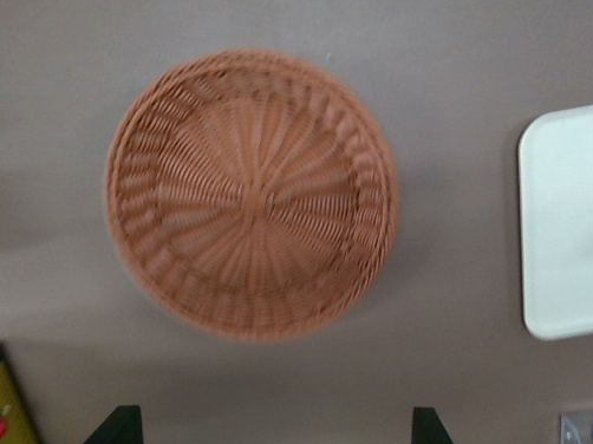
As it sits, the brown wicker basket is 5.9 cm tall.
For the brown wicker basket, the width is 28.5 cm.
